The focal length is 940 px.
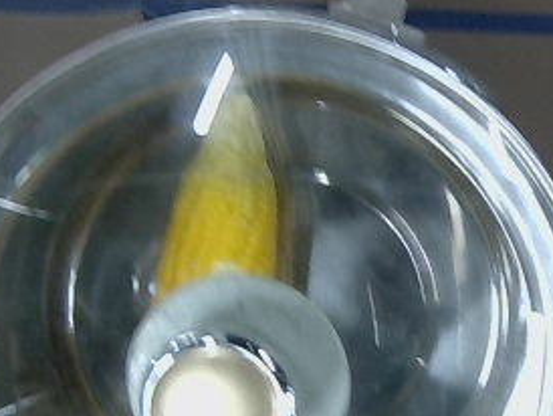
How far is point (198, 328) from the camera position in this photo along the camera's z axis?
0.285 m

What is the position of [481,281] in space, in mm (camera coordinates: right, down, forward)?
(88, 32, 396)

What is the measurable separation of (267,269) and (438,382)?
0.312 feet

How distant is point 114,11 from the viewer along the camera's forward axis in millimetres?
466

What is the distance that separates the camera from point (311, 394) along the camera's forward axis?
0.943 ft

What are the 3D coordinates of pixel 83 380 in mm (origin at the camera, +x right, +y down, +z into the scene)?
(-79, 71, 402)

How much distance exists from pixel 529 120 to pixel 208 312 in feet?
0.713

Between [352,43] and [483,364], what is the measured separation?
16.2 centimetres

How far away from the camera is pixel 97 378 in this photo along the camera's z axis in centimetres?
40.8

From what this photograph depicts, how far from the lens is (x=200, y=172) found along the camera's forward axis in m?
0.381

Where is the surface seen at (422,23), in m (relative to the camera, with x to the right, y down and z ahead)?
(0.069, -0.087, 0.443)

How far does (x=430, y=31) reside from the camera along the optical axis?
0.443 meters

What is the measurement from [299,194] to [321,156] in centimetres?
2.1

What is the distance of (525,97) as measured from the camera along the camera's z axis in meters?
0.438

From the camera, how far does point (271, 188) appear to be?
39.1cm

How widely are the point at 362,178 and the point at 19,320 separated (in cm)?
14.9

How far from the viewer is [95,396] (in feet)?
1.323
